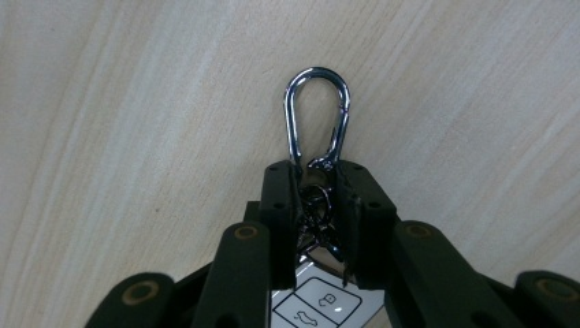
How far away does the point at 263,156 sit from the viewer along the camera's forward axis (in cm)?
10.8

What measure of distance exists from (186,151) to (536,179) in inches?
5.04

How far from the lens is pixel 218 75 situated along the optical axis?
101mm

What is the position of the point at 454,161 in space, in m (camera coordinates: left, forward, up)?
(-0.059, 0.106, 0.001)

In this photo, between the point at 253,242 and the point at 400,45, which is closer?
the point at 253,242

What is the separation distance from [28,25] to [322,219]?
0.381 feet

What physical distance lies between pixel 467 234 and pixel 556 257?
0.122 ft

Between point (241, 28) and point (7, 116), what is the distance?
3.59 inches

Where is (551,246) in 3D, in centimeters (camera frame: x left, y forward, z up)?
(-10.1, 11.4, -3.2)

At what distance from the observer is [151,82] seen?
102mm

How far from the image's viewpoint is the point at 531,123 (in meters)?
0.102

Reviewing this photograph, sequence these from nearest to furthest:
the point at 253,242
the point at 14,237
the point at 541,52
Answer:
the point at 253,242 < the point at 541,52 < the point at 14,237

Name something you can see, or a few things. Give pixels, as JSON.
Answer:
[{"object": "car key", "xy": [315, 309]}]

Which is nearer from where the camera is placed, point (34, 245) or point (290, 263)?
point (290, 263)

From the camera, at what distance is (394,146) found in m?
0.106

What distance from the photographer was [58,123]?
0.107 metres

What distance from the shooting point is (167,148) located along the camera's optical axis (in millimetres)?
108

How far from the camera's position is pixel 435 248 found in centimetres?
6.1
